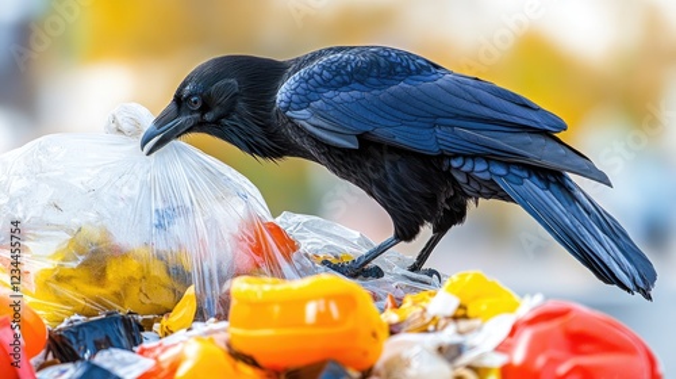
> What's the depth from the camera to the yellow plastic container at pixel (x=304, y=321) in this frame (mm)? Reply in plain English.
The camera sees the yellow plastic container at pixel (x=304, y=321) at a depth of 1114 mm.
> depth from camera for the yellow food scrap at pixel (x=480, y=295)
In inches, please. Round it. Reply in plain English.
The yellow food scrap at pixel (x=480, y=295) is at a depth of 47 in.
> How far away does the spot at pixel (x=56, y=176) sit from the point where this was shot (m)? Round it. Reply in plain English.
In camera coordinates, the spot at pixel (x=56, y=176) has a depth of 1.51 m.
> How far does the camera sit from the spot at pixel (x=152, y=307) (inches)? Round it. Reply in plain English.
The spot at pixel (x=152, y=307) sits 57 in from the camera.
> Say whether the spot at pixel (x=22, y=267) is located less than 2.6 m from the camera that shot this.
Yes.
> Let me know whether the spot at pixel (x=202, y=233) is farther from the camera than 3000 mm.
No.
